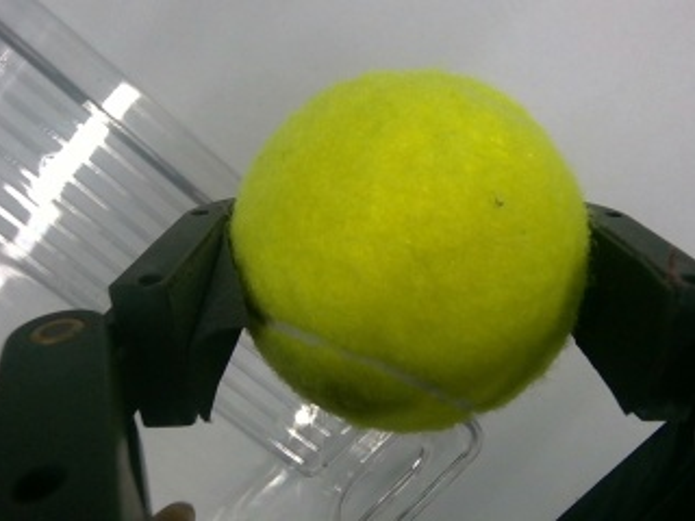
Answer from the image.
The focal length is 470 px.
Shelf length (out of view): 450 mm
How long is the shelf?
The shelf is 450 mm long.
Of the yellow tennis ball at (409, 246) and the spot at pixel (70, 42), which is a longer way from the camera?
the spot at pixel (70, 42)
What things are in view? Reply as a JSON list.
["yellow tennis ball", "clear plastic container", "dark gripper jaws"]
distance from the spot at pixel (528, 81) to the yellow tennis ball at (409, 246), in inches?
6.2 inches
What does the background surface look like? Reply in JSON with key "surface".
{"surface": "plain, light grey-white"}
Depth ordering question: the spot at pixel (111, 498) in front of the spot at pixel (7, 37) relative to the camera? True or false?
true
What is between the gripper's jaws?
A tennis ball is held between the gripper's jaws.
